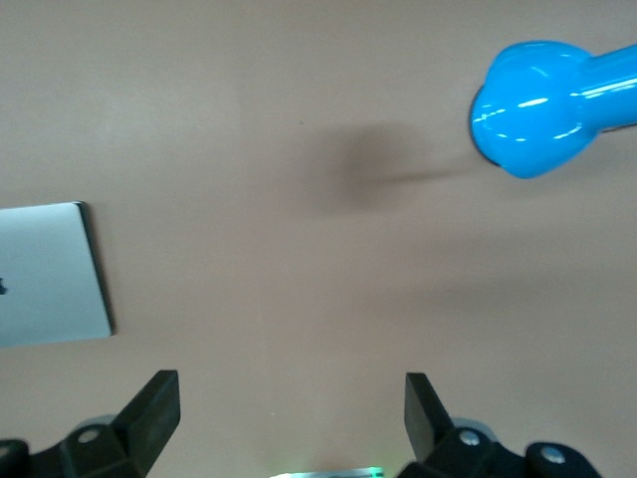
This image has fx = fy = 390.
| the point at [505, 327] z distance from camera | 61 cm |
| farther of the point at [557, 388] and the point at [471, 30] | The point at [557, 388] |
| distance from camera to the point at [225, 296] | 59 cm |
| the point at [87, 240] camera range | 57 cm |
| sensor-to-point at [45, 301] distance | 58 cm |
| the point at [398, 422] depth (from camera) | 65 cm |
| measured distance the point at [45, 301] to the point at [471, 30] | 73 cm |
